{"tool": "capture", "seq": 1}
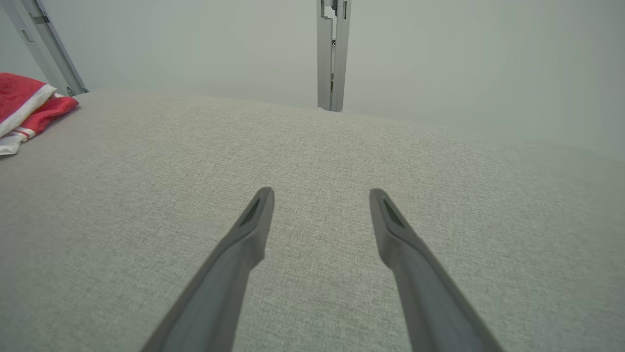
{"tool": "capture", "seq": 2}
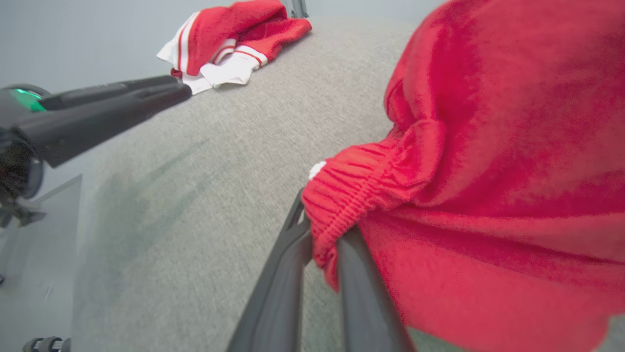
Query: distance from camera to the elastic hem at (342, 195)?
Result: approximately 8.3 centimetres
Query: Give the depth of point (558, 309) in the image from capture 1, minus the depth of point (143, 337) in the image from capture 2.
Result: 2.5 centimetres
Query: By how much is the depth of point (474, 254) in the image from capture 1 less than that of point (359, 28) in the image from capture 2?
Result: 14.6 centimetres
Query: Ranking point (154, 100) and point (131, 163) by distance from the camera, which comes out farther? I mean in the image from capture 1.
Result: point (154, 100)
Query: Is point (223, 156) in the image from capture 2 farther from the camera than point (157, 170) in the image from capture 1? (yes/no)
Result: no
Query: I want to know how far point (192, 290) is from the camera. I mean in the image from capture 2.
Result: approximately 13.2 centimetres
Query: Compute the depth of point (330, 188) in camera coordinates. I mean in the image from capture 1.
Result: approximately 23.3 centimetres
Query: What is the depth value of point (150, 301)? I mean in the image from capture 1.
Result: approximately 15.8 centimetres
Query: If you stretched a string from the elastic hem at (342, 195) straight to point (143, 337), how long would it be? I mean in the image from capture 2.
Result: approximately 13.6 centimetres
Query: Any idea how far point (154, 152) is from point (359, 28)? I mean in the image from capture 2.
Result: approximately 29.7 centimetres
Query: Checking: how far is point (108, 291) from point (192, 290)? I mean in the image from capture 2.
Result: approximately 7.1 centimetres
